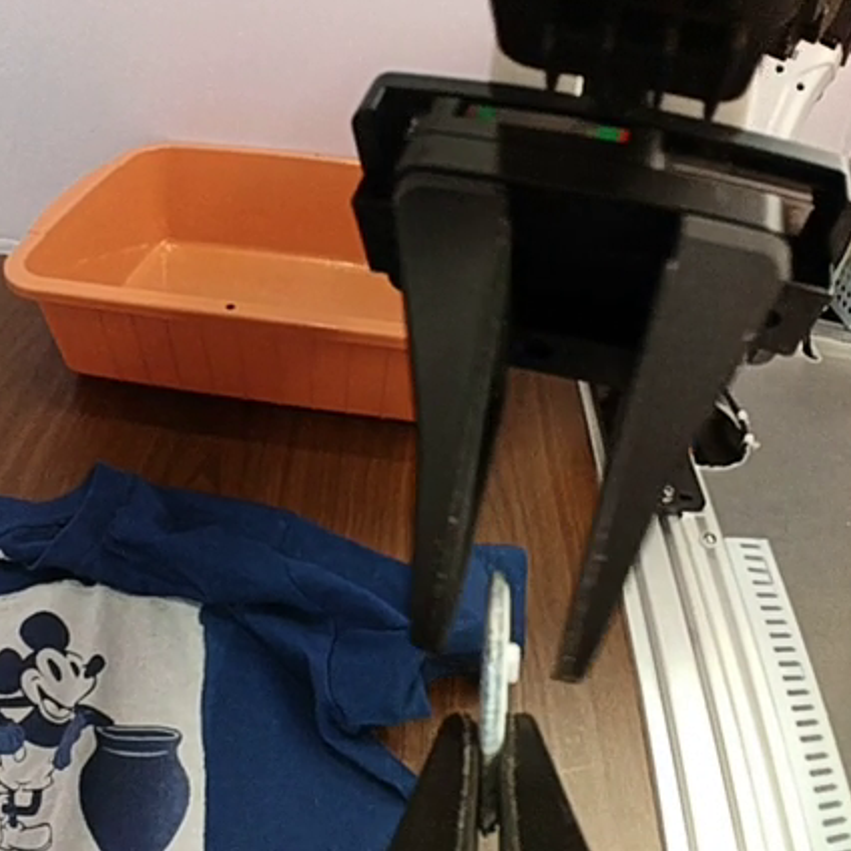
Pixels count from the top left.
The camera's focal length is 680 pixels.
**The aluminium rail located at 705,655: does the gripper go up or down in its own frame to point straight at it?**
Shift down.

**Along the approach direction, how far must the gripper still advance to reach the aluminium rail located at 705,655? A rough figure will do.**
22cm more.

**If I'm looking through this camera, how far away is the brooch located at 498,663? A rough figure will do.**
It's 9cm away.

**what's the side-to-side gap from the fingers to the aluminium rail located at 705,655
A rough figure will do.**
Estimate: 14cm to the right.

